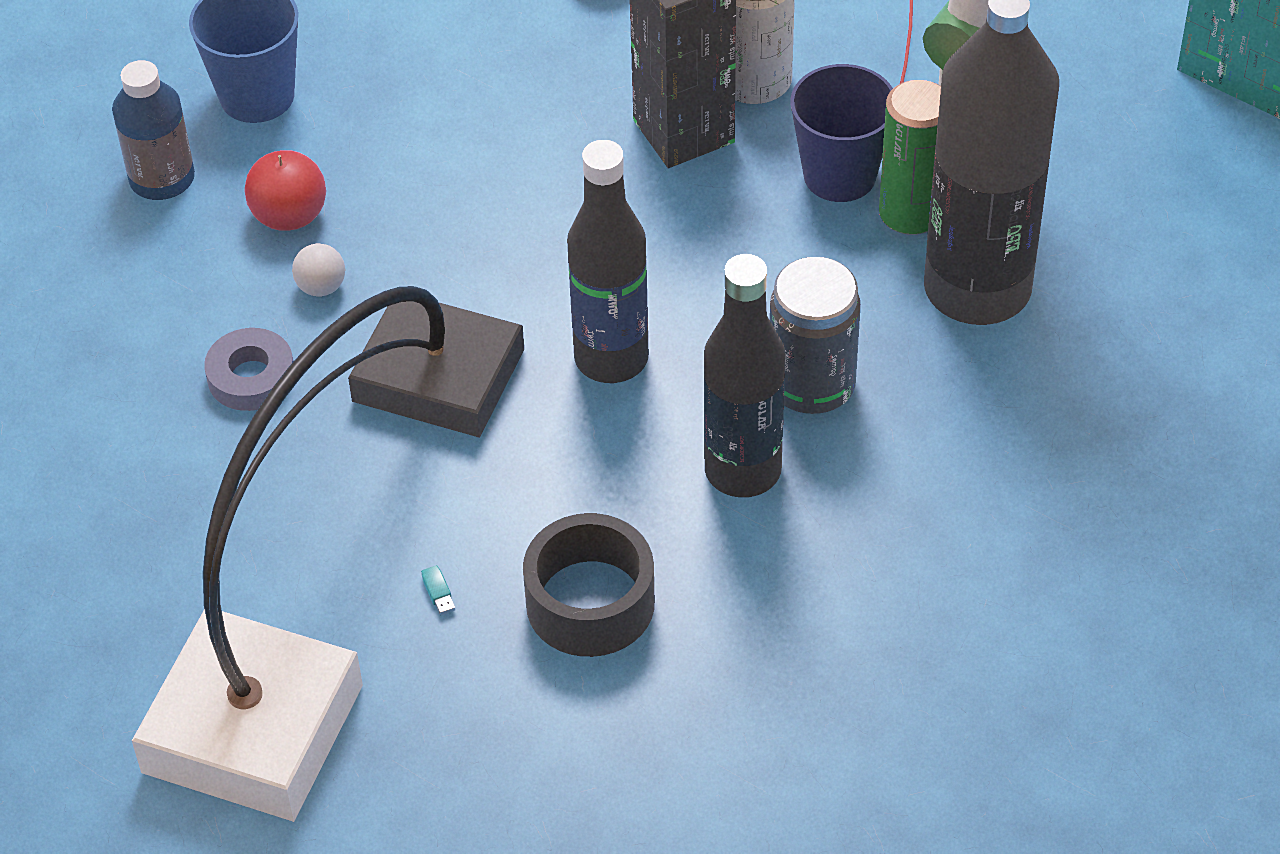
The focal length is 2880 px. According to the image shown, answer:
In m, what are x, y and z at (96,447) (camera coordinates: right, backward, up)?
(-0.425, -2.256, -0.016)

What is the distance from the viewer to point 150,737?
203.5 centimetres

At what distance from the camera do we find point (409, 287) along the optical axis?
2.173m

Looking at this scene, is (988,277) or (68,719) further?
(988,277)

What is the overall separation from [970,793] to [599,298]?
1.553ft

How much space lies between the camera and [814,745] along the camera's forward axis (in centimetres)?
207.5

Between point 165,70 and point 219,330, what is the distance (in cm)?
30.6

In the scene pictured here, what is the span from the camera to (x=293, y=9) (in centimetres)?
242.7

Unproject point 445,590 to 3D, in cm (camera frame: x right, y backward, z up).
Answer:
(-14.5, -215.4, -12.2)

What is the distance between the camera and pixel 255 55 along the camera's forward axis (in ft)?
7.843

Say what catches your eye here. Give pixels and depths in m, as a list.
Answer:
- can (909, 156): 2.299 m
- bottle (607, 273): 2.182 m

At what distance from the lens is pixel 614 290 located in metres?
2.198

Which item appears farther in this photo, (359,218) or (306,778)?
(359,218)

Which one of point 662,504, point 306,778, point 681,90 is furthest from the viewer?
point 681,90

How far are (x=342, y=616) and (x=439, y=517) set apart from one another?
114 mm

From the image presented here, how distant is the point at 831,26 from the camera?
2529 mm

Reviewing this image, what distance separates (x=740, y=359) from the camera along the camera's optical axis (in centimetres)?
209.4

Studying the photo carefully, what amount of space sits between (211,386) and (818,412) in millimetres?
479
